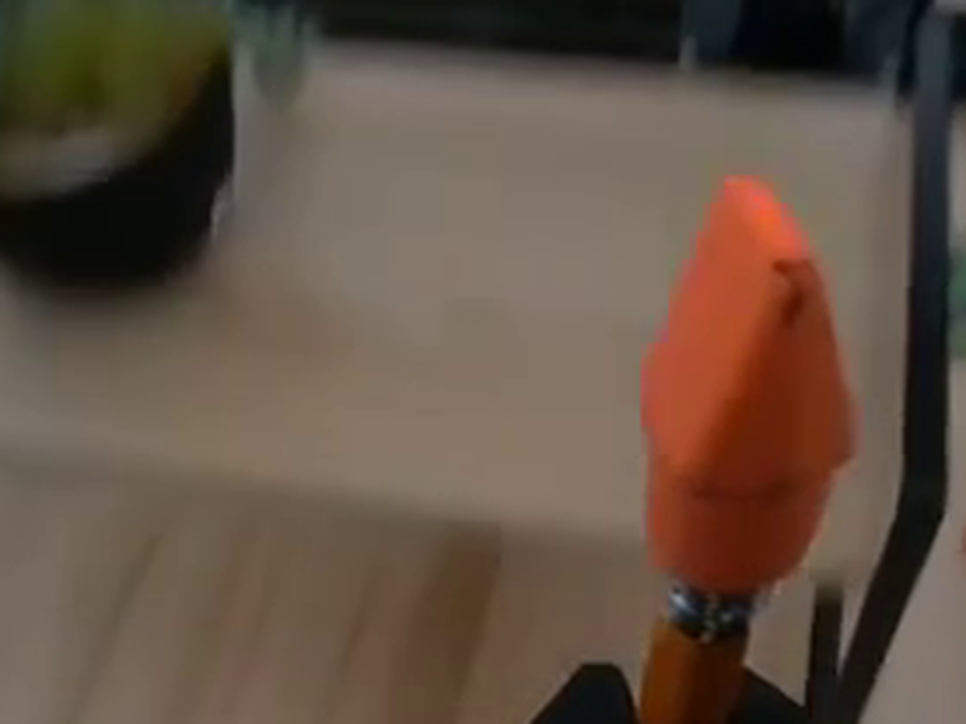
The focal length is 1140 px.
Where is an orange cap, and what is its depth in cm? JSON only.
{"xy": [747, 400], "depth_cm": 6.7}
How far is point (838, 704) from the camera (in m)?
0.335
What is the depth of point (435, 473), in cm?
30.8
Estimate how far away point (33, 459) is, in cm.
32.0
